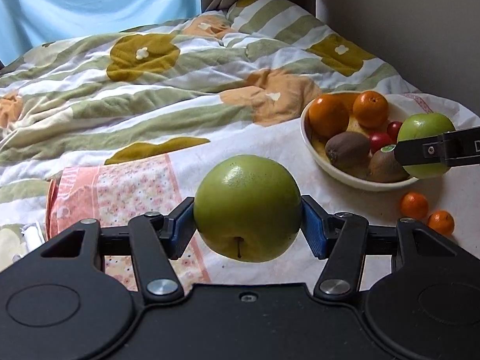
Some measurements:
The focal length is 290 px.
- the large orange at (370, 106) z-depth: 41.3 cm
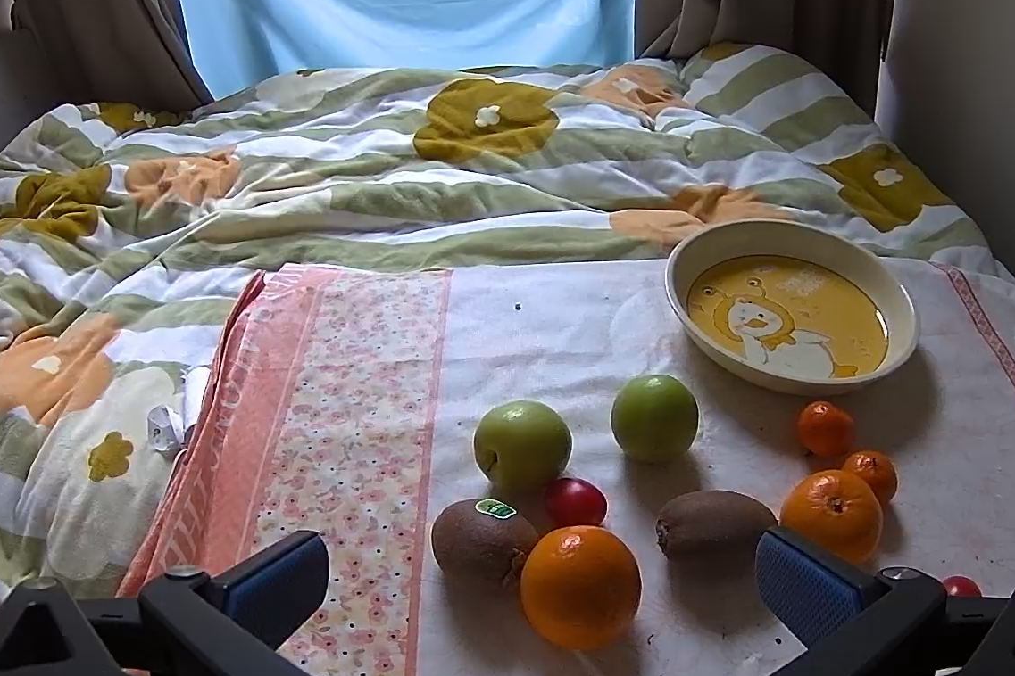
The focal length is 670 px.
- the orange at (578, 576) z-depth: 30.0 cm
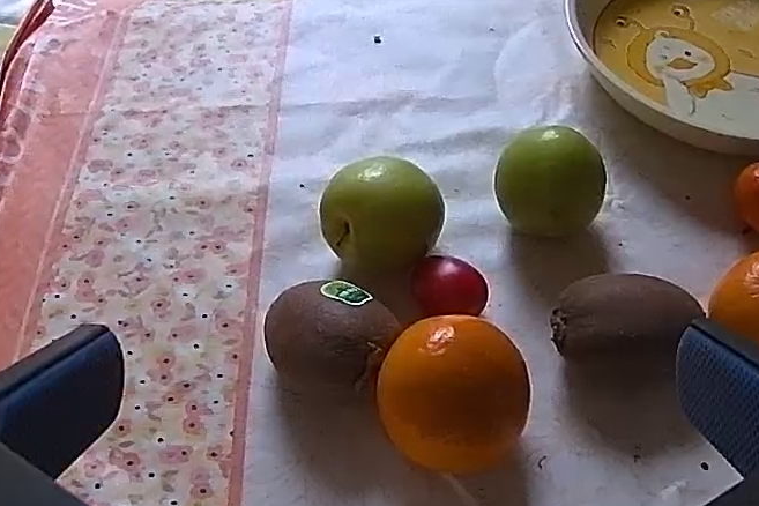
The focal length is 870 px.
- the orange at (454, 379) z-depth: 30.6 cm
